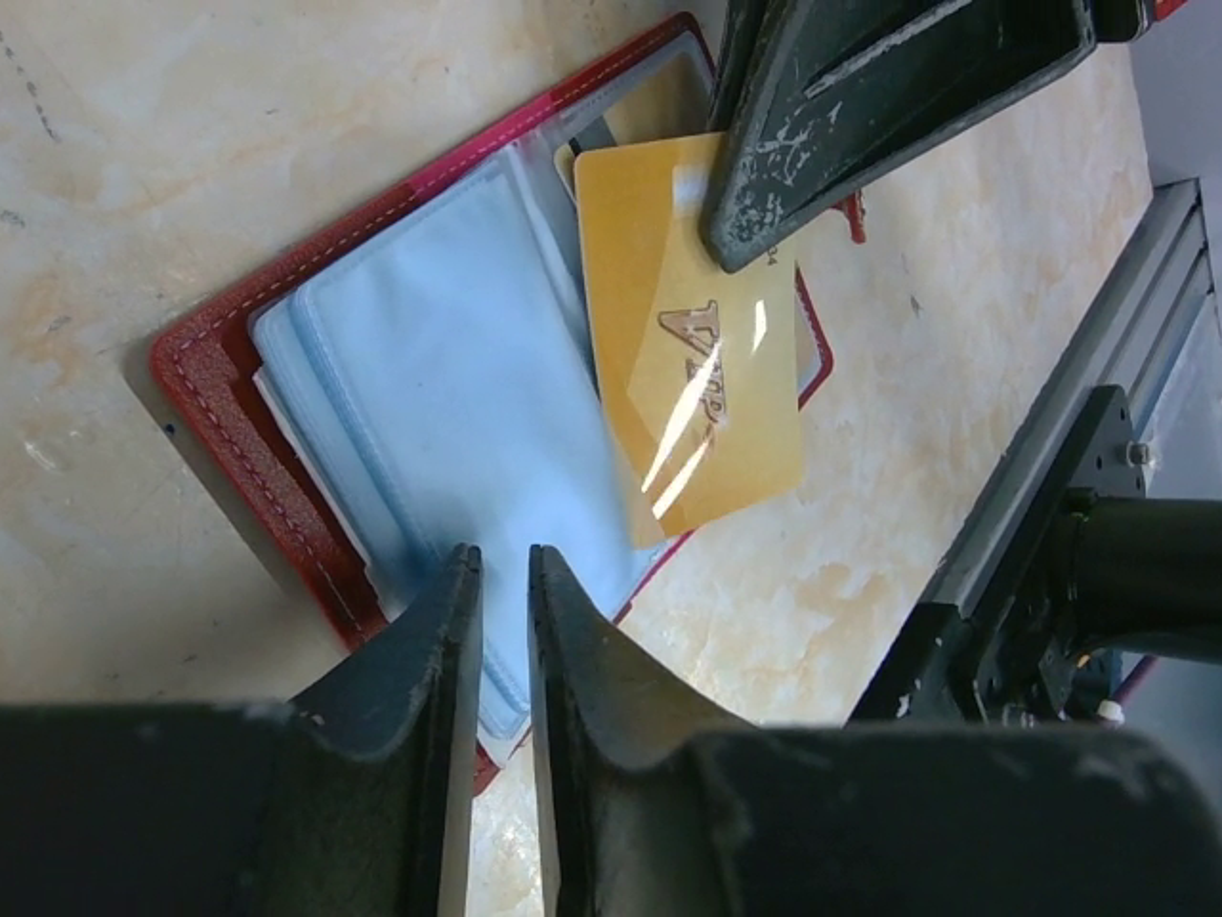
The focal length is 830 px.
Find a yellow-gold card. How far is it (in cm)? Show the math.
Location: (694, 339)
Endpoints: (672, 141), (720, 516)
Size in the image = sqrt((720 - 672)^2 + (516 - 141)^2) = 378 px
Actual size: about 8.3 cm
Depth = focal length * actual size / size in the image = 830 * 8.3 / 378 = 18.2 cm
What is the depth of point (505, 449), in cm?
15.7
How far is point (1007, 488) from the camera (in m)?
0.329
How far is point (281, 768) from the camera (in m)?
0.035
